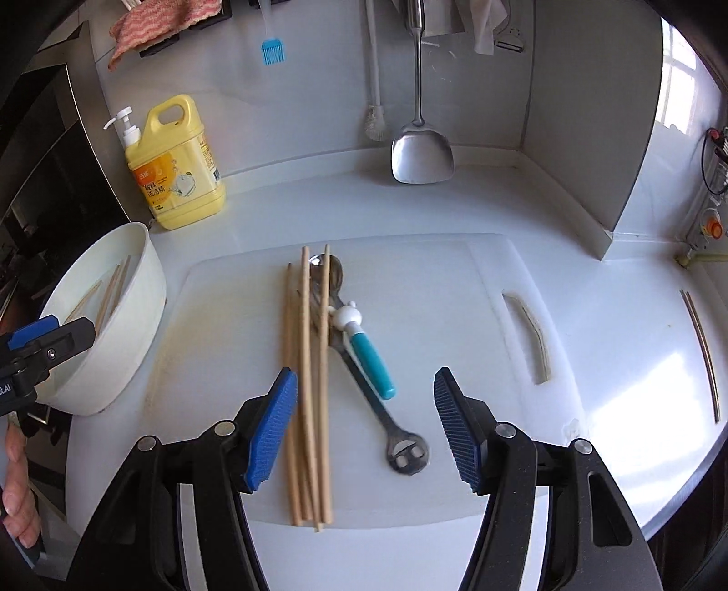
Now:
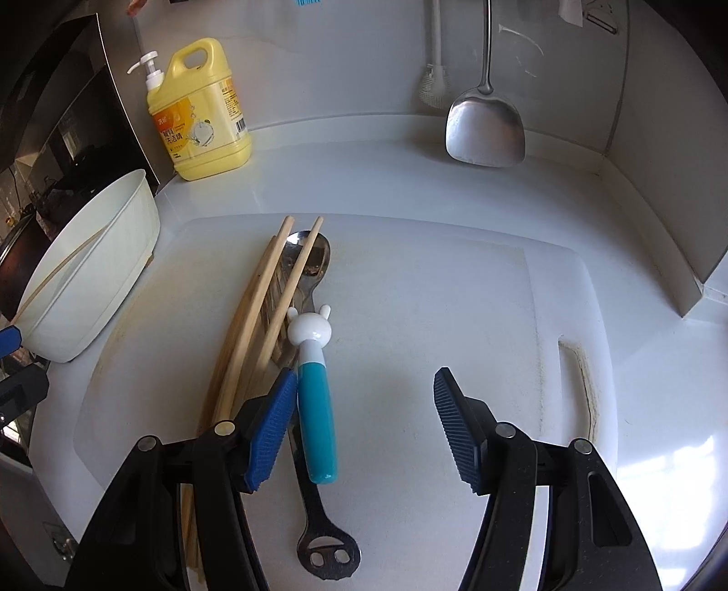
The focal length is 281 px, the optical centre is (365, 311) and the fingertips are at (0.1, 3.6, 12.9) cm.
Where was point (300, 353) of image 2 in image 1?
[345, 333]
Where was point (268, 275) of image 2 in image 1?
[307, 290]
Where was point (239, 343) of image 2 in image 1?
[303, 344]
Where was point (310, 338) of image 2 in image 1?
[350, 320]
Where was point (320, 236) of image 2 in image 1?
[331, 257]
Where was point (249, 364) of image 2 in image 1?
[313, 359]
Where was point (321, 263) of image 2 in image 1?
[337, 275]
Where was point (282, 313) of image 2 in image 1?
[325, 314]
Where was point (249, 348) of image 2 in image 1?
[310, 347]
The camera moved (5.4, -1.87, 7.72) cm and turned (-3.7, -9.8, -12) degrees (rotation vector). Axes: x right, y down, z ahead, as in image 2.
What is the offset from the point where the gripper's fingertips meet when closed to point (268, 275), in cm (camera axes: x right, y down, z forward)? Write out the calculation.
In image 1: (307, 290)
Lens distortion: small
Corrected for the turn = (307, 290) rotated by (3.7, 9.8, 12) degrees = (363, 266)
Parallax in x = 363 - 268 = 95 px
Pixels from centre = 363 - 365 = -2 px
Depth = (focal length · move right - pixels from centre · move ahead) / parallax = (281 · 5.4 - (-2) · 7.72) / 95 = (1517.4 - (-15.44)) / 95 = 1532.84 / 95 = 16.1 cm
Right of the camera ≈ -5.9 cm
Down from the camera ≈ -2.1 cm
Offset = (right, down, depth) - fingertips = (-5.9, -2.1, 16.1) - (0.1, 3.6, 12.9) = (-6.0, -5.7, 3.2) cm
Is that point where the fingertips would close? no
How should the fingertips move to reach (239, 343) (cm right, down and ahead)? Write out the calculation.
In image 1: (303, 344)
Lens distortion: too large to triangulate
Depth ≈ 13.4 cm
Right of the camera ≈ -6.5 cm
Down from the camera ≈ 1.7 cm
Offset = (right, down, depth) - fingertips = (-6.5, 1.7, 13.4) - (0.1, 3.6, 12.9) = (-6.6, -1.9, 0.5) cm
Is that point where the fingertips would close? no
